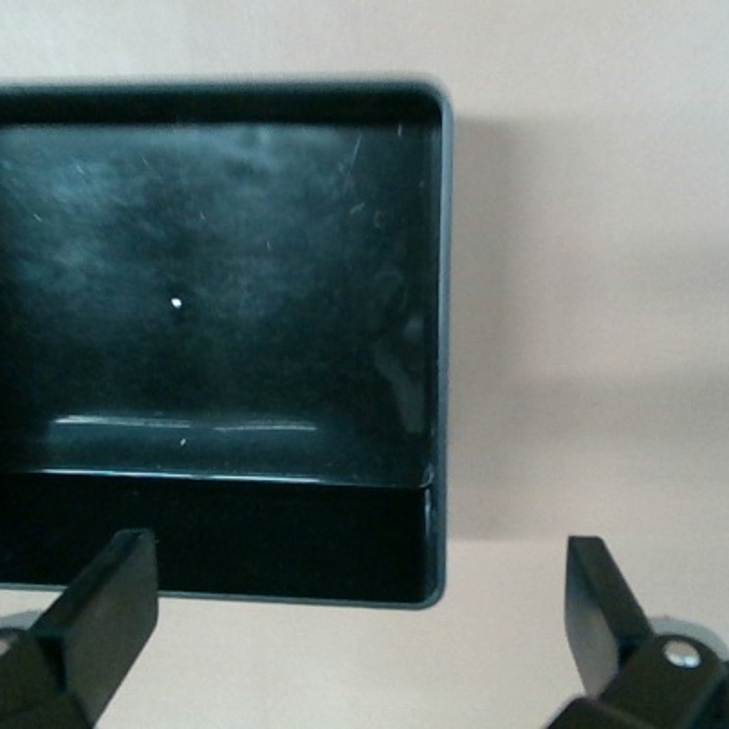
For a straight-on approach to the black tray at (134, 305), shift the end effector 15cm left and 3cm up.
The approach-axis offset between the TCP and the black tray is 24cm.
